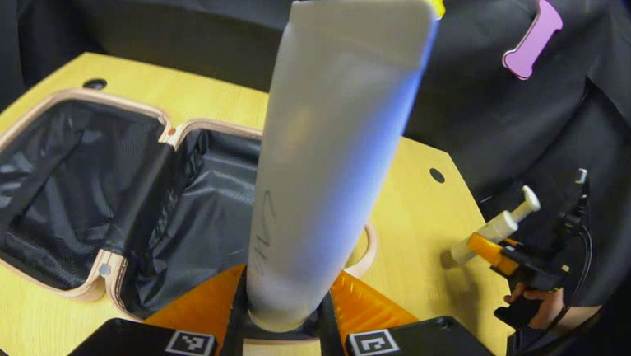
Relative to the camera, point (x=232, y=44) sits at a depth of 43.7 centimeters.
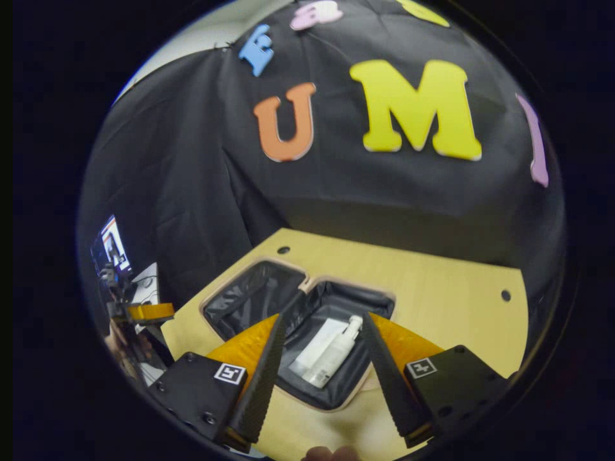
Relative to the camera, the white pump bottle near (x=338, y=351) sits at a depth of 31.0 centimeters.
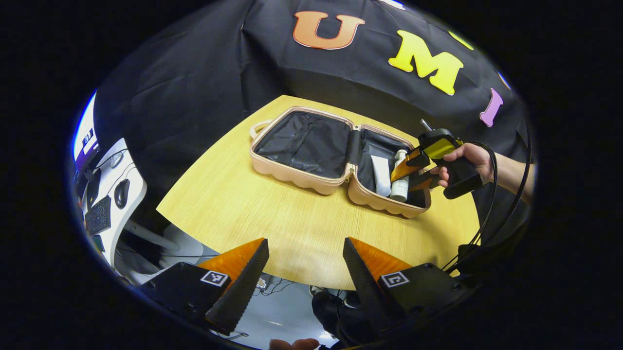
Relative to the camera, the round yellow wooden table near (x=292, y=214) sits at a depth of 27.6 centimeters.
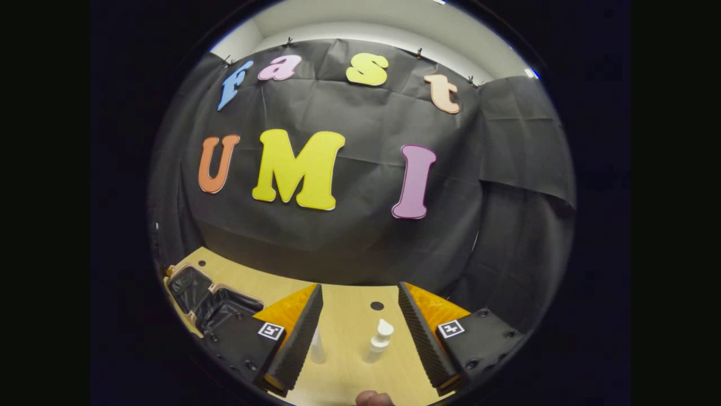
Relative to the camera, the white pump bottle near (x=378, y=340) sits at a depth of 32.1 centimeters.
